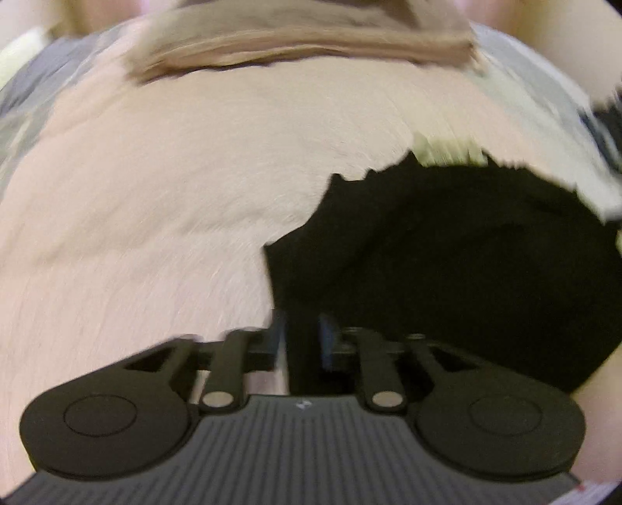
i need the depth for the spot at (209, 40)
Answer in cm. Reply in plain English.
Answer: Its depth is about 38.2 cm.
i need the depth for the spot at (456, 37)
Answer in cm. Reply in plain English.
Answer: Its depth is about 44.4 cm.
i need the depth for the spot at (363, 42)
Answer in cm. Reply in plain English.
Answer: Its depth is about 43.5 cm.
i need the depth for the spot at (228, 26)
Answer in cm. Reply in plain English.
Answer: Its depth is about 38.2 cm.
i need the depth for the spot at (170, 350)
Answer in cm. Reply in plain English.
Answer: Its depth is about 8.6 cm.
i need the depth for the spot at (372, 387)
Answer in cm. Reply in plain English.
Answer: Its depth is about 6.8 cm.
